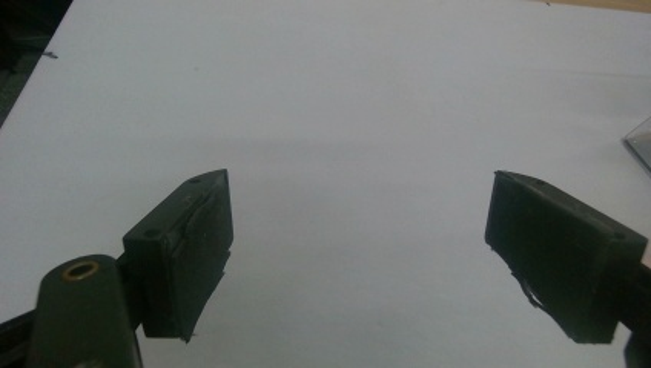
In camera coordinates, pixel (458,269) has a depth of 0.15 meters.
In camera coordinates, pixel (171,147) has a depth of 0.16 meters.
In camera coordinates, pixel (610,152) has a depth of 0.22 meters.
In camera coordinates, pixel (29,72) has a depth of 0.18 meters.
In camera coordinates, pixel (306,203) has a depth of 0.16 meters.
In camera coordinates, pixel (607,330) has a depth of 0.07 meters.
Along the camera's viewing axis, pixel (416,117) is 0.21 meters out.
